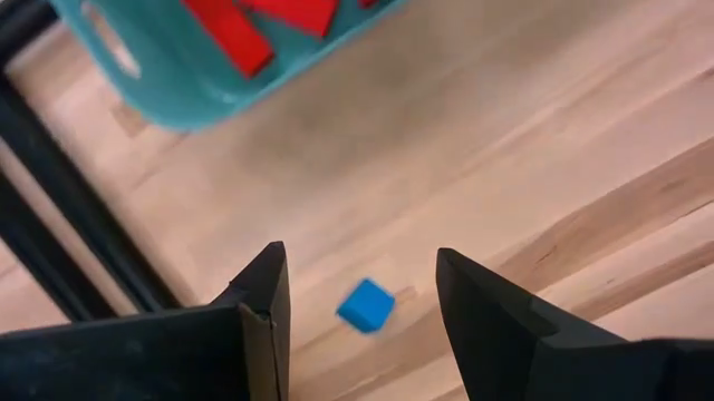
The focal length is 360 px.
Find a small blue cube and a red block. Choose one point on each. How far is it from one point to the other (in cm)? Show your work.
Small blue cube: pixel (365, 310), depth ≈ 27.6 cm
Red block: pixel (308, 20), depth ≈ 23.3 cm
Difference across the image ≈ 20.4 cm
Depth difference = 27.6 - 23.3 = 4.3 cm
Straight-line distance = sqrt(difference across the image^2 + depth difference^2) = sqrt(20.4^2 + 4.3^2) = 20.8 cm
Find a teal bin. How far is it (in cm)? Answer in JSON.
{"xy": [192, 79], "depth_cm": 25.1}
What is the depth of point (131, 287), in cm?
28.4
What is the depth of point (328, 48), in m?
0.234
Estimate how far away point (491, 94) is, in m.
0.250
